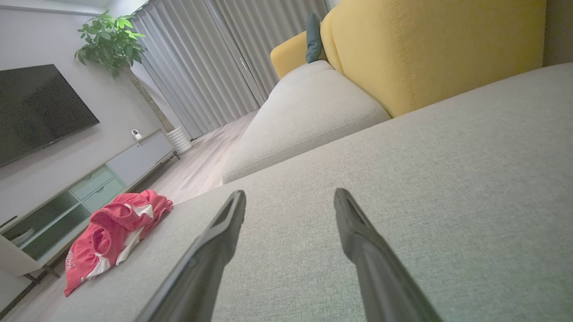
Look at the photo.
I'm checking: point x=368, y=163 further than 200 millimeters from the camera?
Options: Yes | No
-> Yes
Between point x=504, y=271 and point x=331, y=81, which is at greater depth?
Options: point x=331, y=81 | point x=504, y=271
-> point x=331, y=81
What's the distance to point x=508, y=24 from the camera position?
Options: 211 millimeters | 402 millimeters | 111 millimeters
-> 402 millimeters
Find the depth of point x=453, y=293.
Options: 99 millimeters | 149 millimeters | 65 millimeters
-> 149 millimeters
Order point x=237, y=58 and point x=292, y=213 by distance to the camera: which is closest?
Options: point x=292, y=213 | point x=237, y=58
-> point x=292, y=213
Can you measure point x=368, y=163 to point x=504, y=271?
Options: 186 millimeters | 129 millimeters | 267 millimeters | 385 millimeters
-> 186 millimeters
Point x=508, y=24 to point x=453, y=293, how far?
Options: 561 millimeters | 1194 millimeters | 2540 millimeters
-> 561 millimeters
